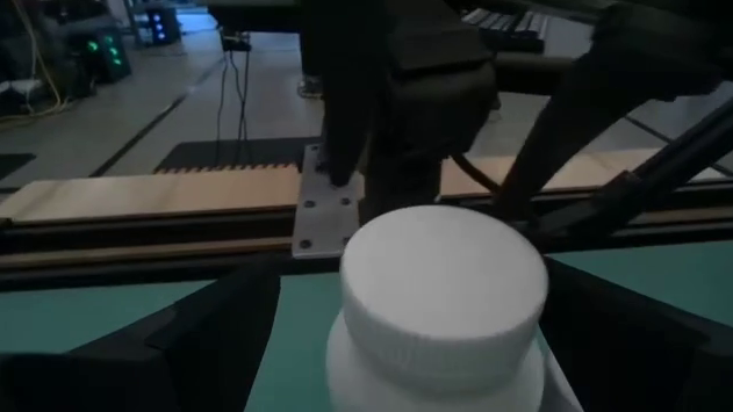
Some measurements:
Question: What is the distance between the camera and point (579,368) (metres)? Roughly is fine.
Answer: 0.08 m

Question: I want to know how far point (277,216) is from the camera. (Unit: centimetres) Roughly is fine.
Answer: 31 cm

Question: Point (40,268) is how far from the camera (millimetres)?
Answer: 277 mm

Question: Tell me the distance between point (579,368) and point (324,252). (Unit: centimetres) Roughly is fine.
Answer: 20 cm

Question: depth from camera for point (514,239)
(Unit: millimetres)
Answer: 102 mm

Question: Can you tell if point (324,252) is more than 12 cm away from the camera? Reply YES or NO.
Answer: YES

